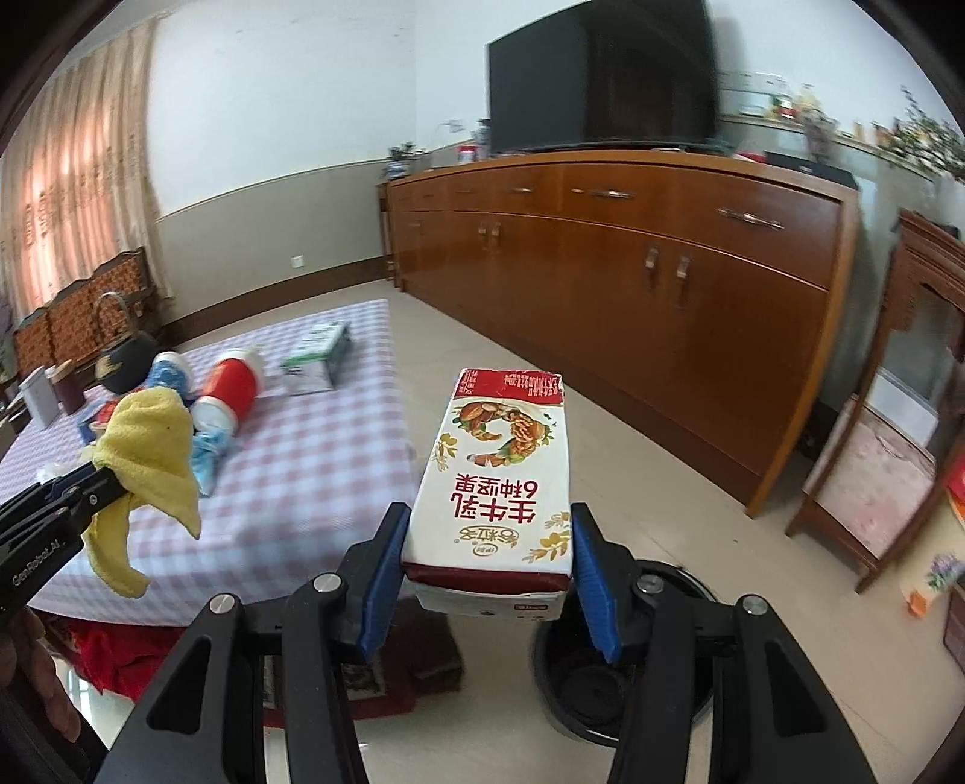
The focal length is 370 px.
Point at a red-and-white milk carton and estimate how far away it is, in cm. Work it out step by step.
Pixel: (500, 471)
Edges: (420, 487), (568, 497)
Apparent span = √((568 - 420)² + (497 - 487)²) = 148 px
Physical span ≈ 4.7 cm
Depth = focal length × physical span / apparent span = 370 × 4.7 / 148 = 11.8 cm
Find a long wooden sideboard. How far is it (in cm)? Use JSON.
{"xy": [634, 271], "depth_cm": 81.4}
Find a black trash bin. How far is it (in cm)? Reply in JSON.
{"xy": [603, 681], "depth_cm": 46.3}
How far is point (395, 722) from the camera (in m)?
0.422
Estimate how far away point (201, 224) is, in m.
1.718
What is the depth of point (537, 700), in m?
0.453
